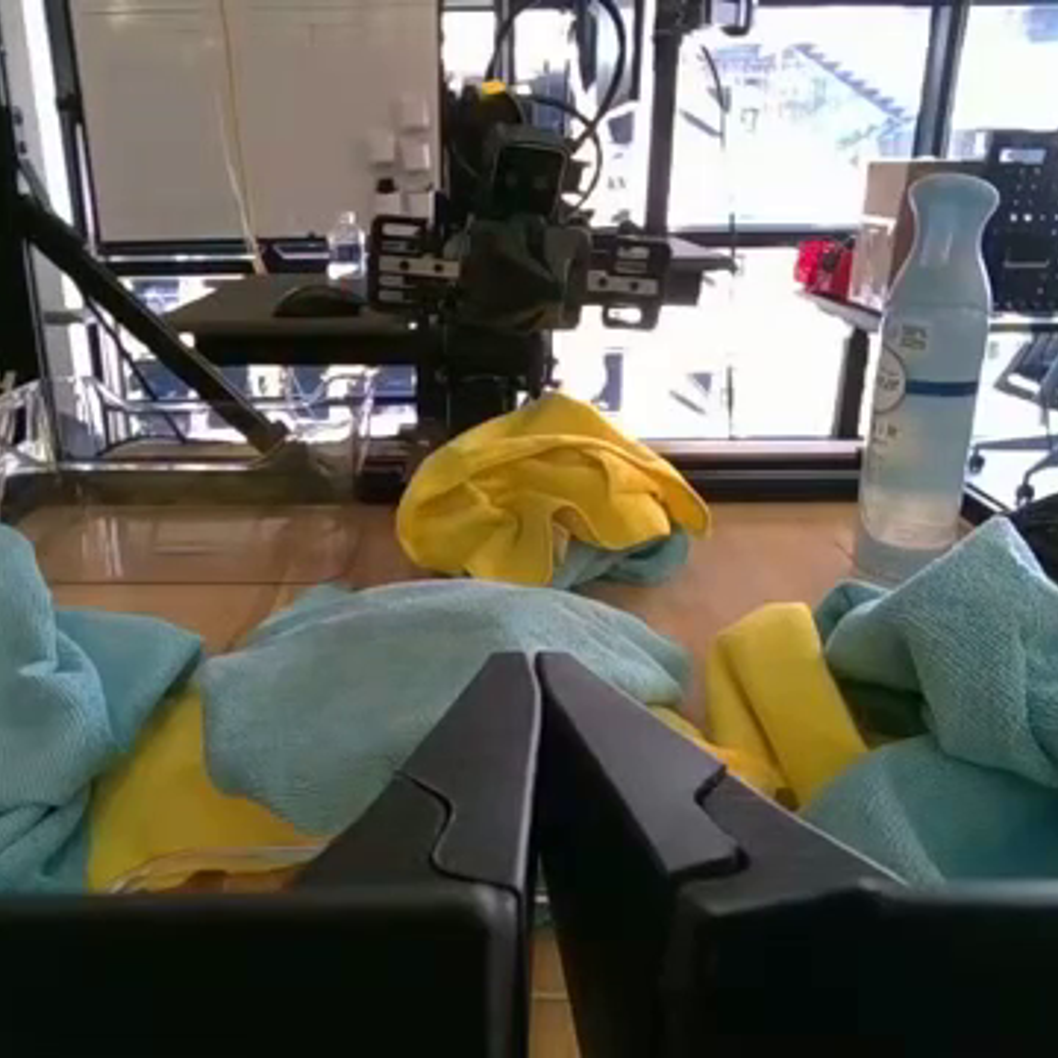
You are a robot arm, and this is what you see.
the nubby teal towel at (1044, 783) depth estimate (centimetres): 30
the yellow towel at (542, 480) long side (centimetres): 17
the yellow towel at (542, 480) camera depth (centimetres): 59
